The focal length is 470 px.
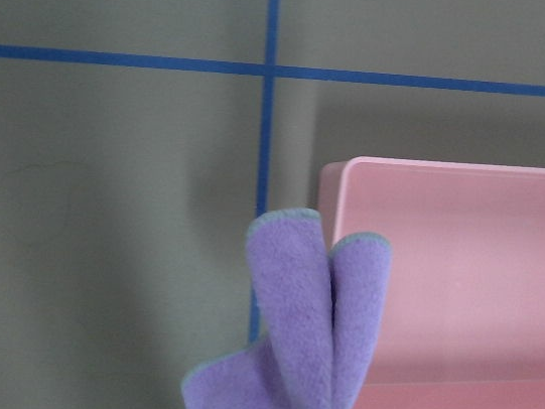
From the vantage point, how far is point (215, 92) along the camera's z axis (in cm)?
41.6

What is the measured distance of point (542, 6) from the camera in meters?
0.447

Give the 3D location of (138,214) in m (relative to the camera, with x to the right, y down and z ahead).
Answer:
(-0.120, 0.009, 0.421)

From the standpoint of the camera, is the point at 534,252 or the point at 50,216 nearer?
the point at 50,216

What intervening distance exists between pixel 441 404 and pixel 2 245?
0.435m

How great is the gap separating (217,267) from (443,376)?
26.4 centimetres

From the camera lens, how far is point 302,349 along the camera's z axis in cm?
17.5

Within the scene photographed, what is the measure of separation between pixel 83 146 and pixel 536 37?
441mm

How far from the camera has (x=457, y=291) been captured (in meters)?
0.473

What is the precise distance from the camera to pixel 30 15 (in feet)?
1.268

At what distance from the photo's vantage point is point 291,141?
16.99 inches

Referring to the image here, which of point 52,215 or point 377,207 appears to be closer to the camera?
point 52,215

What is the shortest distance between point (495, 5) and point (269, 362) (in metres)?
0.406

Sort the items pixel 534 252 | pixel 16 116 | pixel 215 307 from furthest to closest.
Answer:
pixel 534 252 → pixel 215 307 → pixel 16 116

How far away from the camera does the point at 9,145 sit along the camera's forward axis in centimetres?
39.8

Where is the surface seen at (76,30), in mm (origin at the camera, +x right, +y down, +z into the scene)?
(-165, -146, 393)

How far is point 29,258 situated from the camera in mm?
413

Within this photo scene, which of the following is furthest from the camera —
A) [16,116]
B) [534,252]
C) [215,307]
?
[534,252]

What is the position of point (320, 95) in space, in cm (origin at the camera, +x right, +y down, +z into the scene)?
(4.5, -10.1, 42.9)

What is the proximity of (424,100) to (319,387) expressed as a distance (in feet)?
1.139

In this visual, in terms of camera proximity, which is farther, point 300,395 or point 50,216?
point 50,216

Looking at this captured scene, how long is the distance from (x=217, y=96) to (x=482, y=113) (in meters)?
0.259

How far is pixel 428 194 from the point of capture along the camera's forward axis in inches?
17.90
